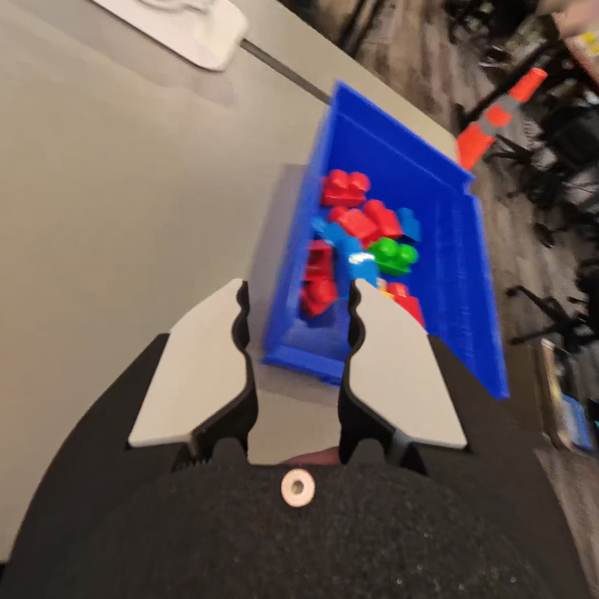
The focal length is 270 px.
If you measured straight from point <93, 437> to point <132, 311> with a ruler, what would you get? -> About 18.9 centimeters.
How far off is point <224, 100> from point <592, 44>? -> Roughly 272.6 centimeters.
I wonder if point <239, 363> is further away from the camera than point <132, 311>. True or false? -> False.
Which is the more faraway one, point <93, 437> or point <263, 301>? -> Point <263, 301> is farther.
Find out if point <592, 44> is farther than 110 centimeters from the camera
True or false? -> True.
